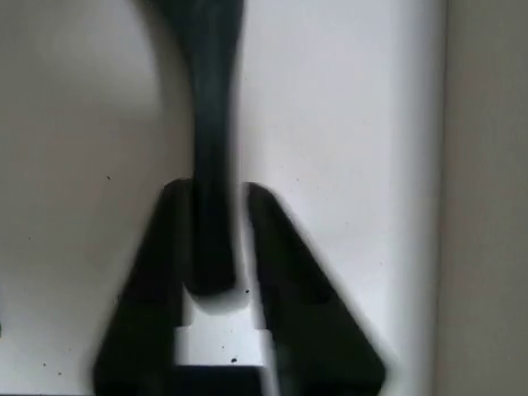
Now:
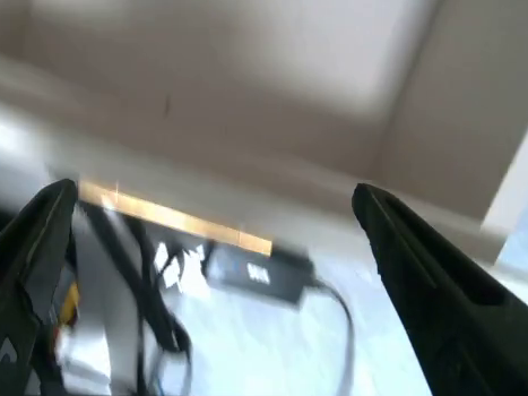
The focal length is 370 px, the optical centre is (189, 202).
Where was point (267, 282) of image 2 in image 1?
out of view
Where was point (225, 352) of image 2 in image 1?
out of view
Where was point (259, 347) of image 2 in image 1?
out of view
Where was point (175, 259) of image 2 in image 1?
out of view
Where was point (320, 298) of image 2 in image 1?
out of view
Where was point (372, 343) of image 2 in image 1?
out of view
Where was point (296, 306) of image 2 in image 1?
out of view
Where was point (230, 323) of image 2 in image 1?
out of view
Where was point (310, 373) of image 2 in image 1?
out of view
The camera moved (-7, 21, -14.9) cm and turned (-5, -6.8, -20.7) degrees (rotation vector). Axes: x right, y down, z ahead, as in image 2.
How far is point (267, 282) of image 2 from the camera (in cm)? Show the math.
In image 1: out of view, so can't triangulate
Estimated depth: about 70.2 cm
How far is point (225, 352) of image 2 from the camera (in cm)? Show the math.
In image 1: out of view, so can't triangulate
Estimated depth: about 77.5 cm
